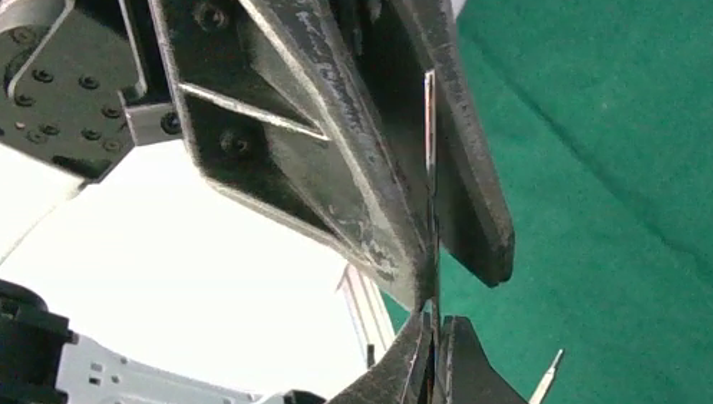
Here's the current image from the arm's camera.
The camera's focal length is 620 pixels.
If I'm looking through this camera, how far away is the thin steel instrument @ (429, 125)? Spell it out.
twelve centimetres
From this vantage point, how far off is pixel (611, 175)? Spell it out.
forty-two centimetres
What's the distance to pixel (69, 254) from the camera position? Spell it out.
seventy-seven centimetres
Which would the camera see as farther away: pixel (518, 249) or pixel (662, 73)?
pixel (518, 249)
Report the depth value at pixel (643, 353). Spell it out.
thirty-six centimetres
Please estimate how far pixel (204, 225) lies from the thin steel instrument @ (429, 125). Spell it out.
sixty-nine centimetres
